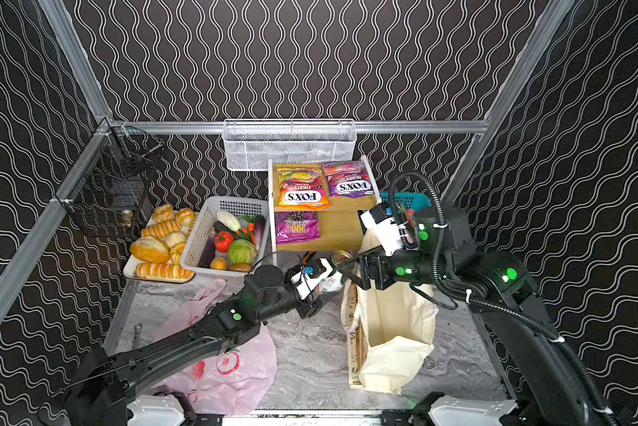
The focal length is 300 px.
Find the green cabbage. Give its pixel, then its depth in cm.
(242, 251), 100.9 cm
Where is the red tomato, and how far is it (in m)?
(223, 239), 1.072 m
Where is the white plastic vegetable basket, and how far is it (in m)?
(227, 236), 1.078 m
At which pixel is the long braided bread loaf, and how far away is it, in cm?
(145, 270), 102.9 cm
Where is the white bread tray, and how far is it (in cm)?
(130, 270), 105.9 cm
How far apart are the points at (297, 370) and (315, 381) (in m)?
0.06
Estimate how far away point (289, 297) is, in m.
0.62
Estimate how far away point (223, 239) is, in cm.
107.2
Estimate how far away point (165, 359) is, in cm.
46.4
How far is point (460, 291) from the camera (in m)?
0.41
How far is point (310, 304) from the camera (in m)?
0.62
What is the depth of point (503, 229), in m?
0.90
